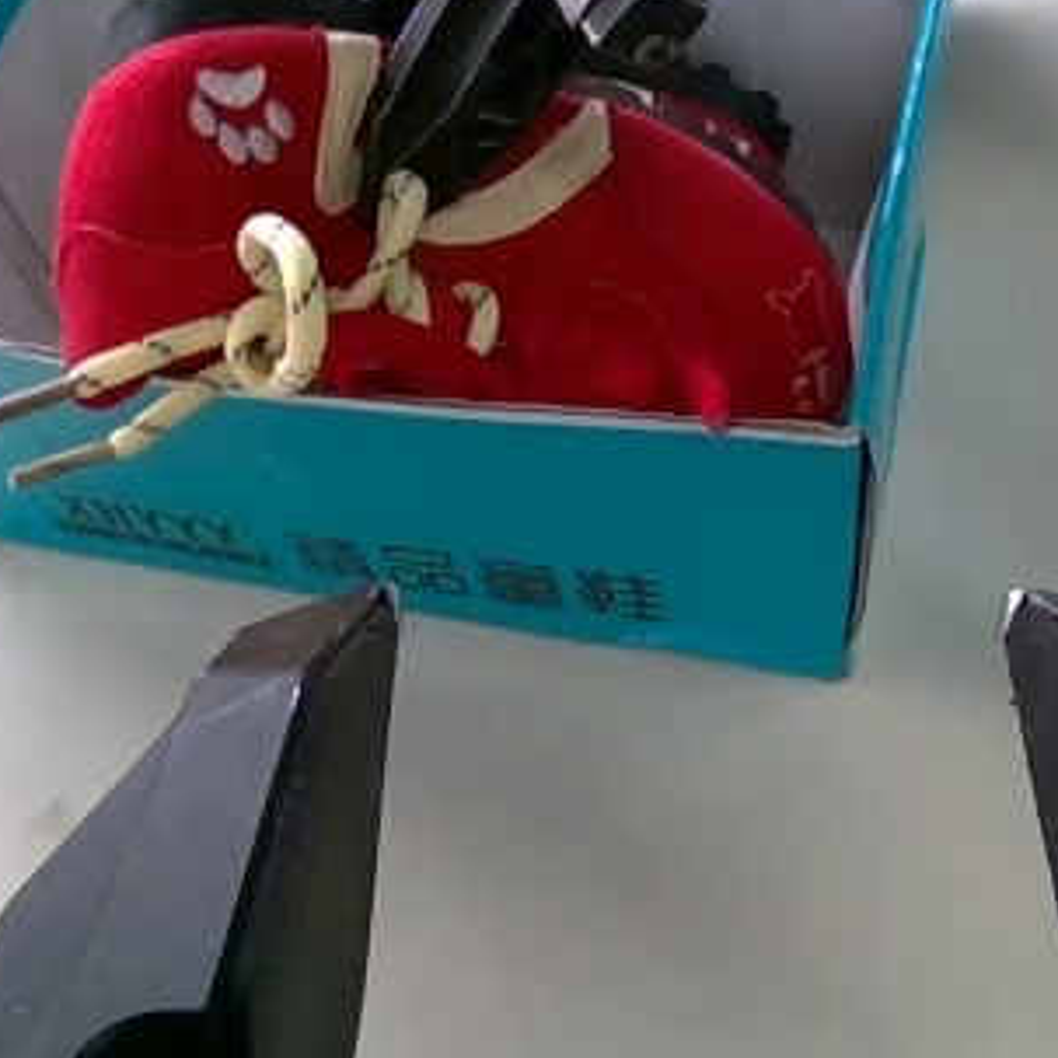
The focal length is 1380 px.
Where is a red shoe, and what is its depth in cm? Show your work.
Position in the image: (633, 267)
Edges: (56, 260), (790, 205)
Span in pixels = √((790 − 56)² + (260 − 205)²) = 736 px
Real span ≈ 12.4 cm
Distance = focal length × real span ÷ span in pixels = 1380 × 12.4 ÷ 736 = 23.2 cm
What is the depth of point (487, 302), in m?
0.235
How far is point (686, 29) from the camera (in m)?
0.190
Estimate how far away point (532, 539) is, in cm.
24.4
